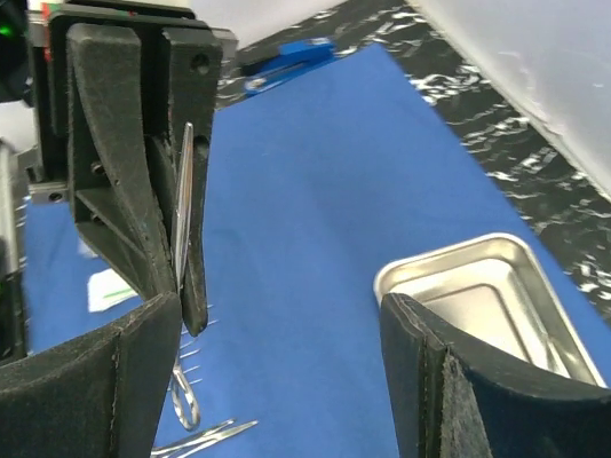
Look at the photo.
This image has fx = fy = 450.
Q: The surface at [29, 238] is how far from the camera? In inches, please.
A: 25.1in.
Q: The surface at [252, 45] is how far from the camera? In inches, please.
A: 30.8in.
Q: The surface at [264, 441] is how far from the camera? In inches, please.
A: 17.3in.
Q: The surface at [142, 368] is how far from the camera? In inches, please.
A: 4.3in.
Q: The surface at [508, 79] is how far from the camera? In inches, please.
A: 24.3in.
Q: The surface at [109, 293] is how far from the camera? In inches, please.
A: 22.0in.
